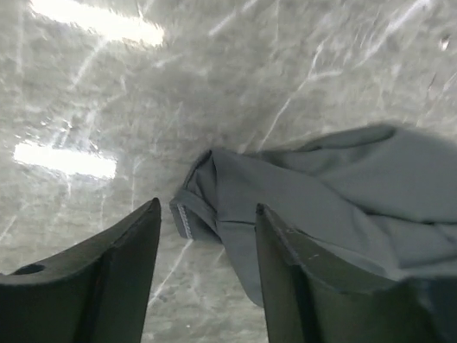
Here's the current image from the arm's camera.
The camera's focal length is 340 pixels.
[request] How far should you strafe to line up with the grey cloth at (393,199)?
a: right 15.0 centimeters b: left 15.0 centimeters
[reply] a: right 15.0 centimeters
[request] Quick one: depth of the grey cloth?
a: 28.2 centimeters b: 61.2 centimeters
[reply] a: 28.2 centimeters
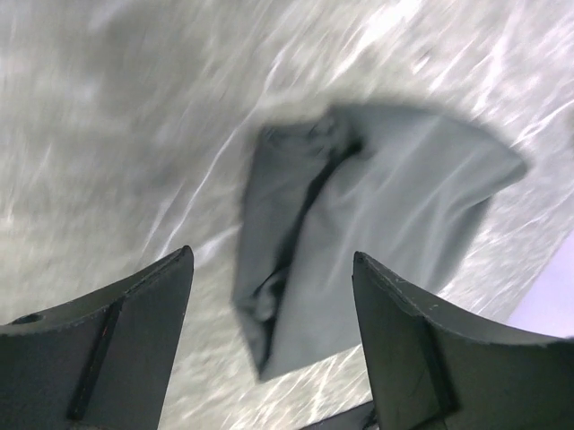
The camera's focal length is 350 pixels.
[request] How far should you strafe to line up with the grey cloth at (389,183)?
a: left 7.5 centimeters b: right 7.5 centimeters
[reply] b: right 7.5 centimeters
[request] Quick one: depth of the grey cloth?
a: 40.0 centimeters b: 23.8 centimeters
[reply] b: 23.8 centimeters
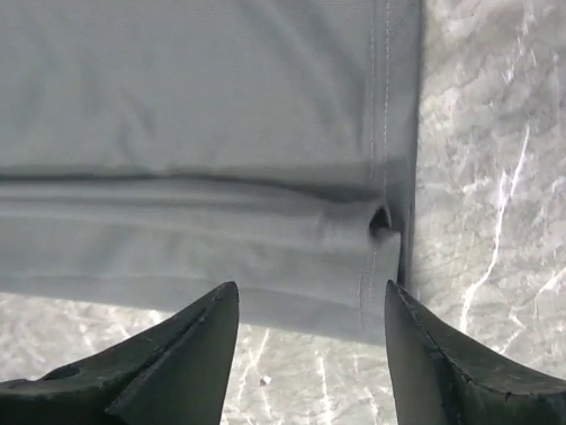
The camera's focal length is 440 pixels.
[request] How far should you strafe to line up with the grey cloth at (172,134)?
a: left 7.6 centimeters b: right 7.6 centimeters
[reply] a: left 7.6 centimeters
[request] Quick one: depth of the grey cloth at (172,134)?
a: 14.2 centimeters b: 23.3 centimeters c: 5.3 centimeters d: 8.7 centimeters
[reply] b: 23.3 centimeters
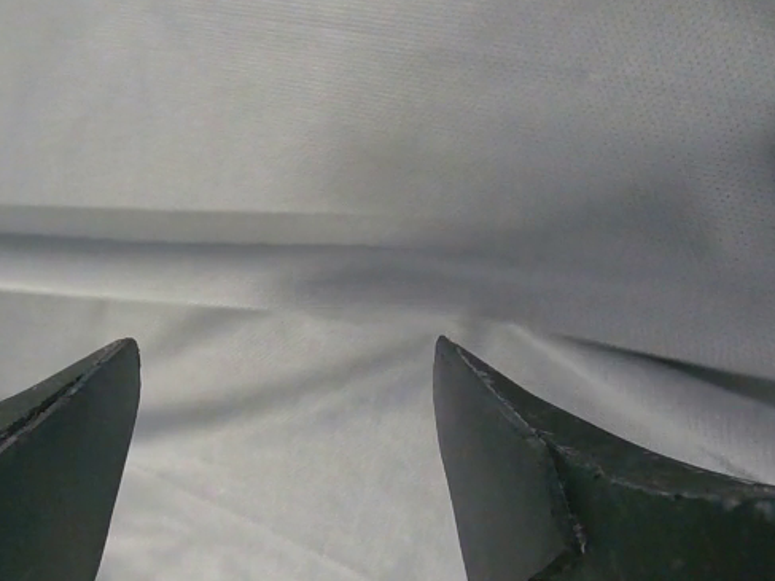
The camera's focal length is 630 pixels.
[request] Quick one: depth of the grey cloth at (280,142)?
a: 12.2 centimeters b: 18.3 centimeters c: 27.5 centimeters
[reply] b: 18.3 centimeters
